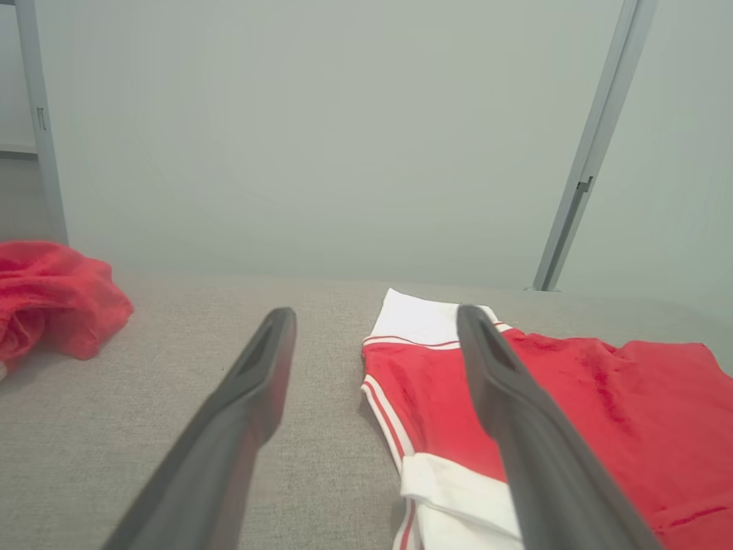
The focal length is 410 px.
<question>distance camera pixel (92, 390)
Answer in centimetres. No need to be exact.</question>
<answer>That's 28 centimetres.</answer>
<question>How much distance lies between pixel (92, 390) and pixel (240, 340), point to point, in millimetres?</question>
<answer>I'd say 113 millimetres.</answer>
